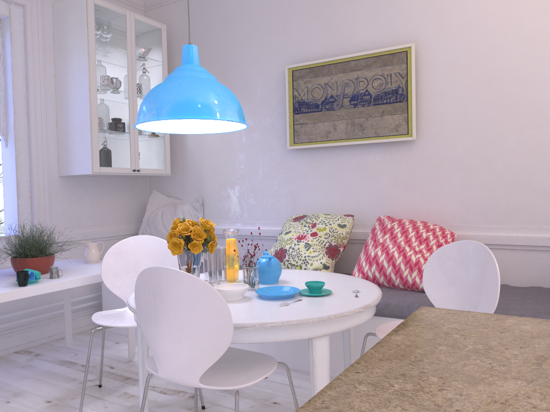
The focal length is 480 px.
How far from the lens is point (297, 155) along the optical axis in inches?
144

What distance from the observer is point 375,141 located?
3263 mm

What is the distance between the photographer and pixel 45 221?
3.59 m

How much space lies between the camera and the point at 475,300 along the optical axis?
6.76ft

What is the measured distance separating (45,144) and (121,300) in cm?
131

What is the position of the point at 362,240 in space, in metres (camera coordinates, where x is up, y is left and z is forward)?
(-0.24, -0.63, 3.39)

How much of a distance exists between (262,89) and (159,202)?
138cm

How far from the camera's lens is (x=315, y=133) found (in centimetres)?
350

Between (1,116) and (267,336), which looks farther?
(1,116)

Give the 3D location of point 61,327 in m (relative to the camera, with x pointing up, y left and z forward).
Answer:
(-0.94, 1.65, 3.69)

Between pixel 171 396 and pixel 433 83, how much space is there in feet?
8.13

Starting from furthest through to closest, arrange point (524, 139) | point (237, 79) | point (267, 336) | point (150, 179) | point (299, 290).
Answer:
1. point (150, 179)
2. point (237, 79)
3. point (524, 139)
4. point (299, 290)
5. point (267, 336)

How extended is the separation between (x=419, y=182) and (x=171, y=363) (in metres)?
2.17

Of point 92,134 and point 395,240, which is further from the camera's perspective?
point 92,134

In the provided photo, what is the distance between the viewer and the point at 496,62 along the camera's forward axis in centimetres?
291

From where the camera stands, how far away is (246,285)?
6.74 ft

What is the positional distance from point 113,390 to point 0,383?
721 millimetres

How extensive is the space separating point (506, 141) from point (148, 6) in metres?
3.31

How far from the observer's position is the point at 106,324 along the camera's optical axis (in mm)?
2331

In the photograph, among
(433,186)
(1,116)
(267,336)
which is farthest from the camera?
(1,116)

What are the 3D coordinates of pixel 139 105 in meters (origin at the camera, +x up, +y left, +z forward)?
(0.82, 1.10, 3.87)

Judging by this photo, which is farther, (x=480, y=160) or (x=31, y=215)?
(x=31, y=215)

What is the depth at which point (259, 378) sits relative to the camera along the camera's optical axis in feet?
5.26
